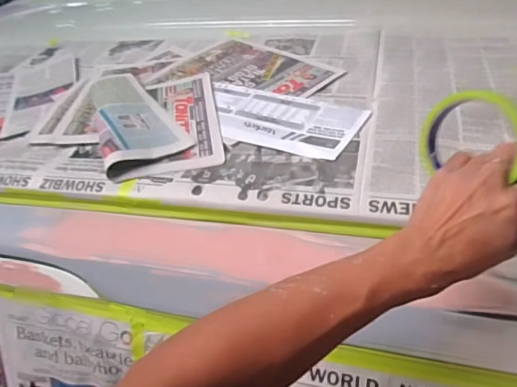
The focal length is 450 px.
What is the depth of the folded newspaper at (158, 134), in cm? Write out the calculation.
Edge pixels: (97, 133), (216, 112)
True span ≈ 19.9 cm
Span in pixels = √((216 - 97)² + (133 - 112)²) = 121 px
Distance from the camera = focal length × true span / span in pixels = 450 × 19.9 / 121 = 74.0 cm
